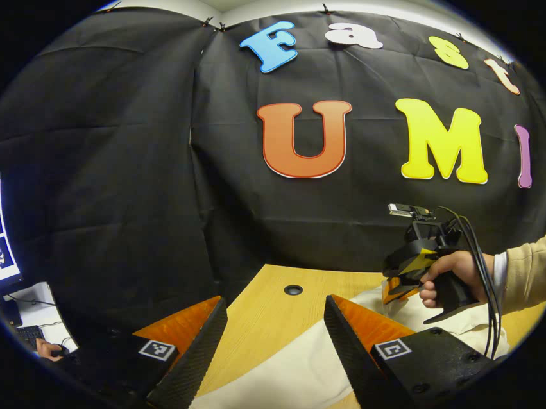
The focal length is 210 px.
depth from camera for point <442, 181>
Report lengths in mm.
463mm
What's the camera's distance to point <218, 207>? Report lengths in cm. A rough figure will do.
79cm
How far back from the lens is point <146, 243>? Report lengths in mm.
637mm
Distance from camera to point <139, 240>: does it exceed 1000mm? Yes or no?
no
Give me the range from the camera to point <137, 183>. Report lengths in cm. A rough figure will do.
61cm
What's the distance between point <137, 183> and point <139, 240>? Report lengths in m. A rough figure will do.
0.23m
